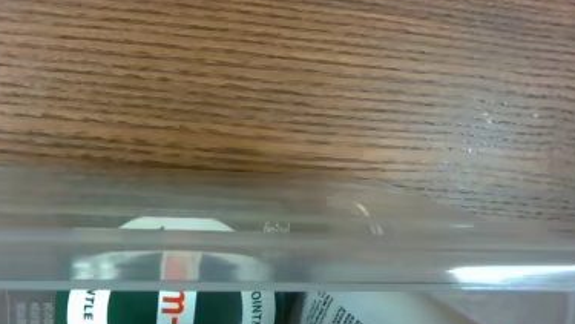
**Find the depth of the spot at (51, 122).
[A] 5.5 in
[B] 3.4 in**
[A]

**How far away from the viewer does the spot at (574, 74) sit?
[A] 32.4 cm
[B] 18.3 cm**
[B]

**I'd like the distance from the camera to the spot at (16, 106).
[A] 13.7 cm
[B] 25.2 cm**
[A]

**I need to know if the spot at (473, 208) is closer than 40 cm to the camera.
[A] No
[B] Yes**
[B]

